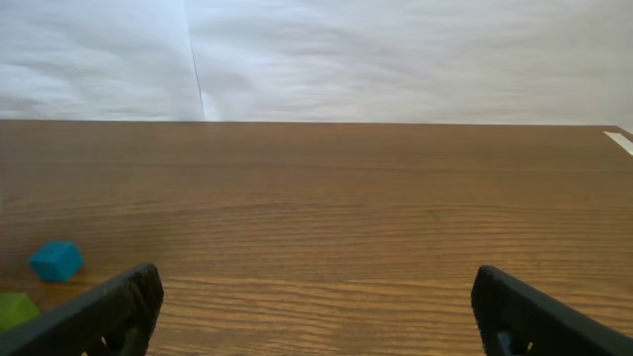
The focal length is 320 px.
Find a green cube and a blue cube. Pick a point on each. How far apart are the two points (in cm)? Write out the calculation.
Green cube: at (18, 310), depth ~ 25.8 cm
Blue cube: at (55, 261), depth ~ 30.0 cm
Gap in the image plane ~ 2.9 cm
Depth gap = 30.0 - 25.8 = 4.2 cm
Straight-line distance = sqrt(gap in the image plane**2 + depth gap**2) = sqrt(2.9**2 + 4.2**2) = 5.1 cm
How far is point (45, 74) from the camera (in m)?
0.60
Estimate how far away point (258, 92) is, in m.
0.60
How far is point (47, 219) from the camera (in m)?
0.39
